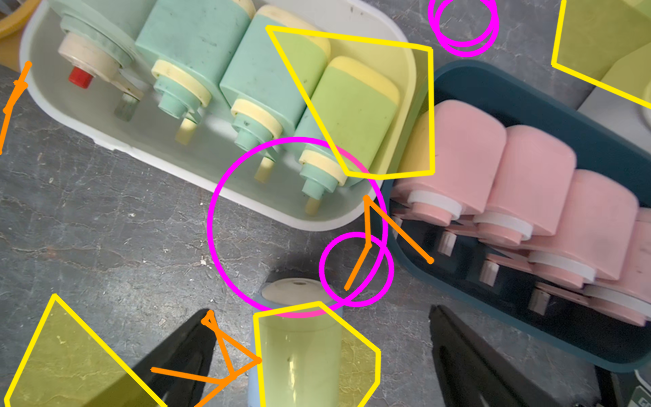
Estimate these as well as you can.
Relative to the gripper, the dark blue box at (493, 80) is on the right.
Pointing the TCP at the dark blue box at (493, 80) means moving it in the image up.
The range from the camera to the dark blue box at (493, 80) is 18.2 centimetres.
